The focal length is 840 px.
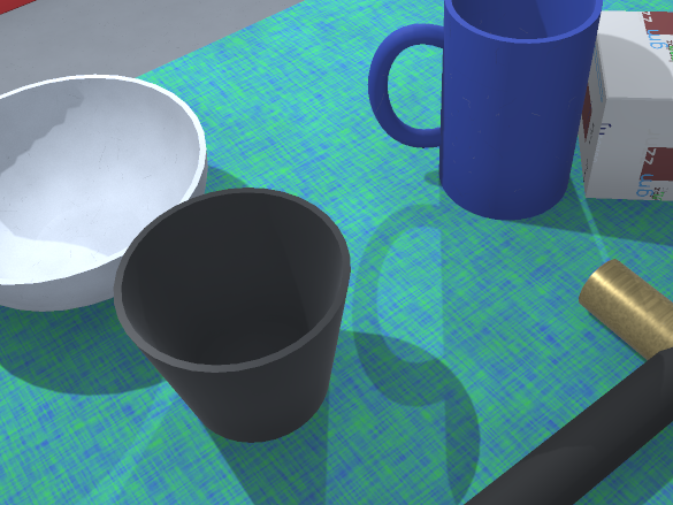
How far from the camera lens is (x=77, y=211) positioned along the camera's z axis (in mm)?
453

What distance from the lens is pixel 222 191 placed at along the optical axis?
0.352 meters

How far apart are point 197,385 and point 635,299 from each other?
191mm

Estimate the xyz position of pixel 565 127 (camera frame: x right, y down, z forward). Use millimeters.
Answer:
(109, -60, 394)

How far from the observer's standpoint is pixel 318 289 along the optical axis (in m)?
0.363

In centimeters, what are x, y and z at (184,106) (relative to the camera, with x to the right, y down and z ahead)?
(-7.6, -7.4, 42.2)

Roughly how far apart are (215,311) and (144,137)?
0.402 feet

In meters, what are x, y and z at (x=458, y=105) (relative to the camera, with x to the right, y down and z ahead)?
(0.058, -0.070, 0.395)

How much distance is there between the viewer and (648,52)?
408 mm

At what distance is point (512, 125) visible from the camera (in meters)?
0.385

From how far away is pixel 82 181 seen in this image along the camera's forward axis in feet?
1.515

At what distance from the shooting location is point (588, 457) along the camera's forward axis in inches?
12.56

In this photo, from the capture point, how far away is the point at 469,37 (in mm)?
361

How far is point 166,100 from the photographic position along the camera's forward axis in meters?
0.432
